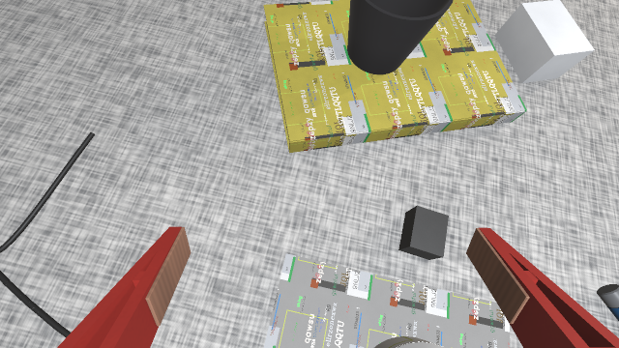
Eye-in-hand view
<question>As seen in the photo, which lies farther from the camera: the cup at 389,32 or the book at 394,101?</question>
<answer>The book.</answer>
<question>Compare the block at 424,233 with pixel 205,21: which one is closer to the camera?</question>
<answer>The block at 424,233.</answer>
<question>More than 15 centimetres between the camera and pixel 483,53?</question>
<answer>Yes.</answer>
<question>How far is pixel 225,30 from where the picture was taken?</question>
<answer>Roughly 33.1 centimetres.</answer>
<question>Measure the straight-line distance from the cup at 389,32 to the book at 394,101.</question>
<answer>Roughly 6.9 centimetres.</answer>
<question>Figure out the depth difference between pixel 223,157 and the closer pixel 424,249</question>
<answer>Roughly 3.9 centimetres.</answer>
<question>From pixel 205,21, how far is the block at 424,233?</question>
<answer>Roughly 31.4 centimetres.</answer>
<question>how far between pixel 424,249 and pixel 483,53</question>
<answer>Roughly 23.1 centimetres.</answer>
